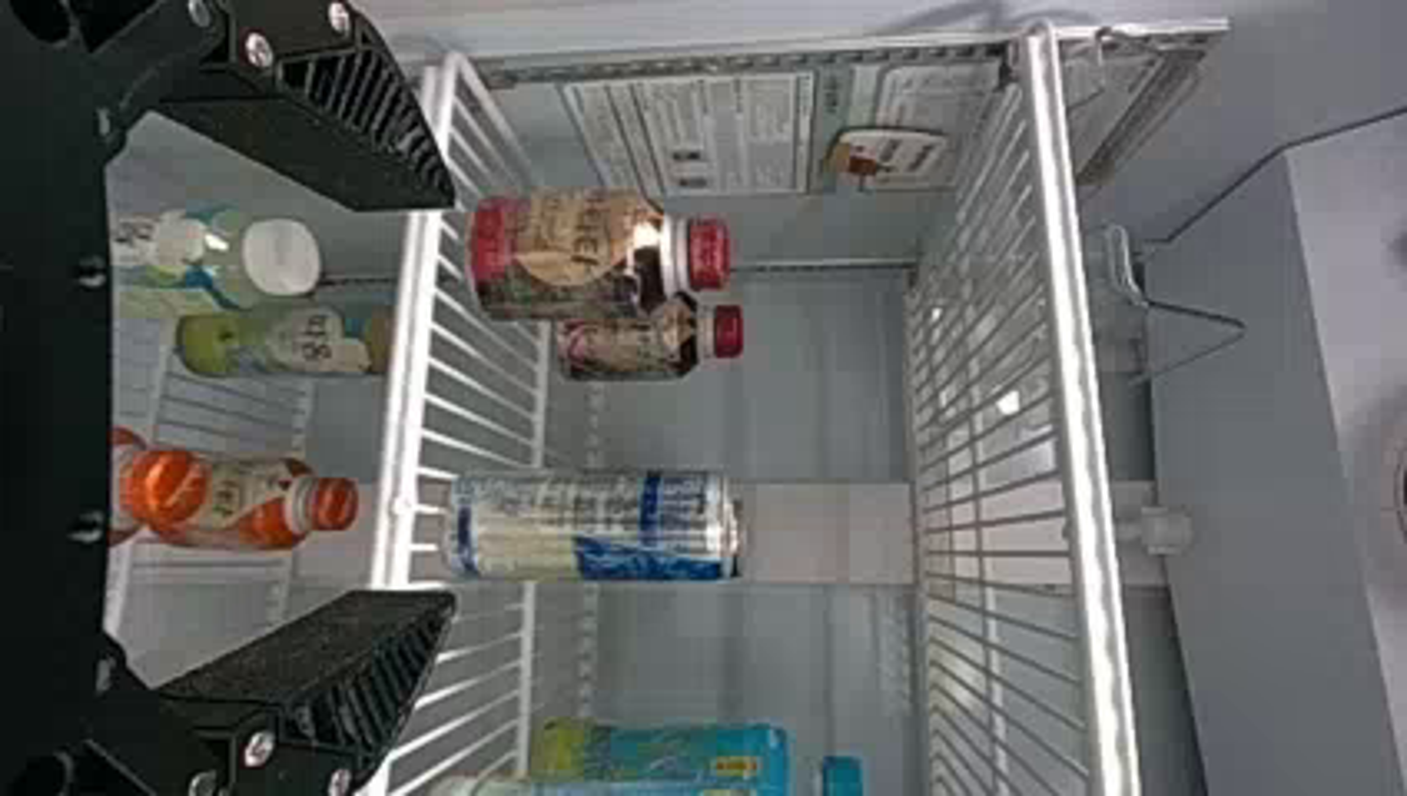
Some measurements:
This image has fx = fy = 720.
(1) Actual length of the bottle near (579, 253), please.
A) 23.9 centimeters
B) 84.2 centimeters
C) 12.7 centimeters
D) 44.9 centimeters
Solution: C)
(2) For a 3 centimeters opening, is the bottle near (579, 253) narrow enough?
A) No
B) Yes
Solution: A)
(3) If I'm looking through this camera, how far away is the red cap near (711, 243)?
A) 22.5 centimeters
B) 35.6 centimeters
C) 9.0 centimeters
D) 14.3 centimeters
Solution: B)
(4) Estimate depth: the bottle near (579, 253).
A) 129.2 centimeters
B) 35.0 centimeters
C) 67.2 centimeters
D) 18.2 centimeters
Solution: B)
